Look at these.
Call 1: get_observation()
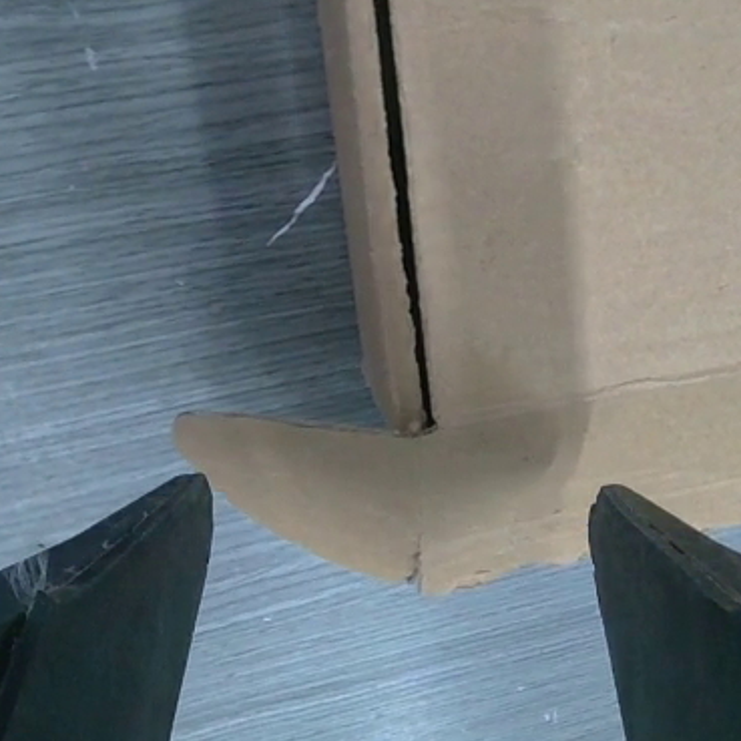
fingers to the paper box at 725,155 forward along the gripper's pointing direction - 4.6 cm.
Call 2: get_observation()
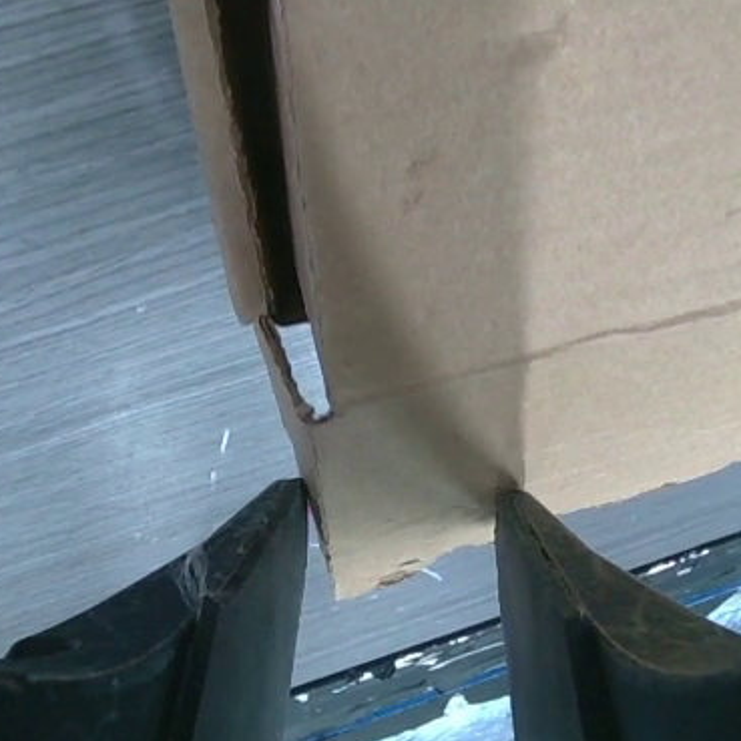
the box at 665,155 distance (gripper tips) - 7.6 cm.
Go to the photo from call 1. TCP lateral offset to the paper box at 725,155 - Right: 6.2 cm.
